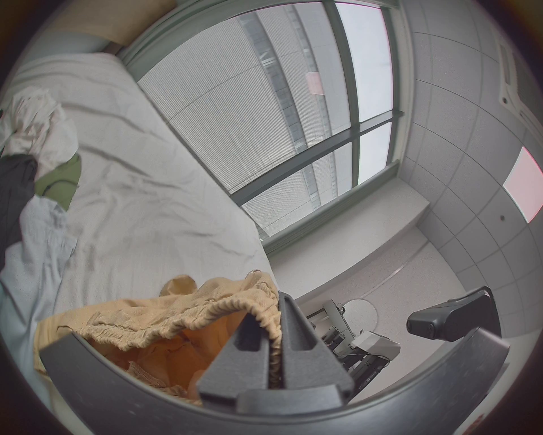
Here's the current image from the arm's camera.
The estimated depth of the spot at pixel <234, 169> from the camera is 137.5 centimetres.
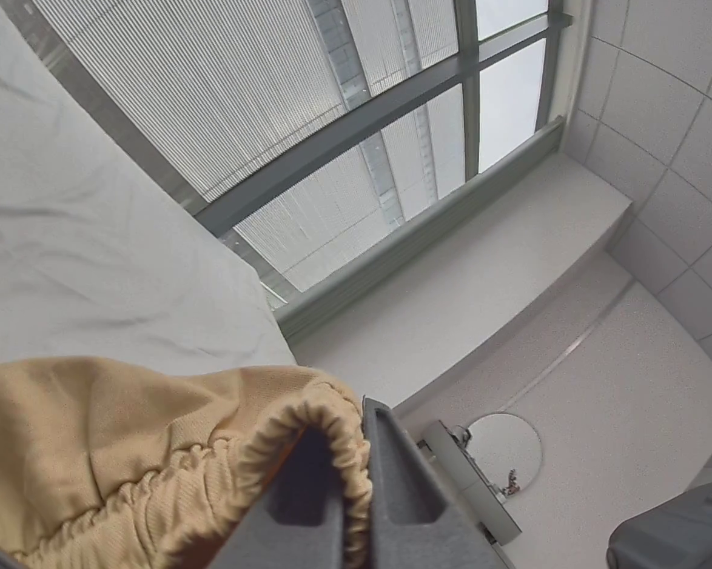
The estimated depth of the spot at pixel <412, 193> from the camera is 195.3 centimetres.
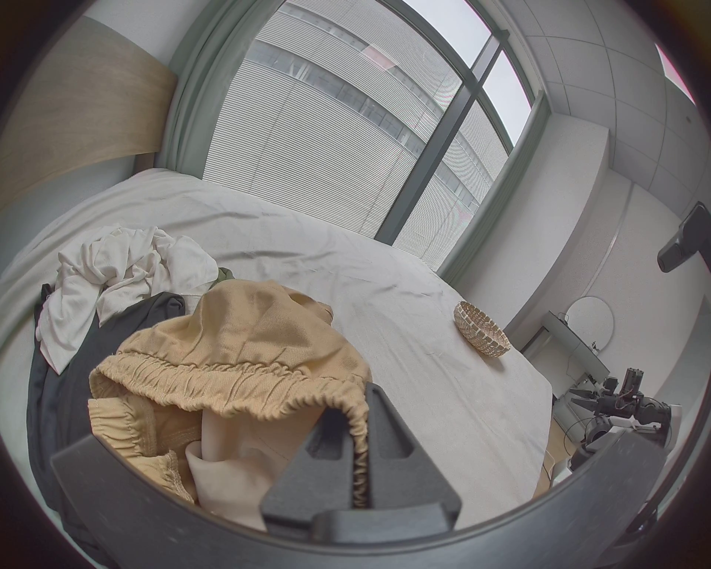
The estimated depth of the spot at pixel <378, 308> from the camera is 52.8 centimetres.
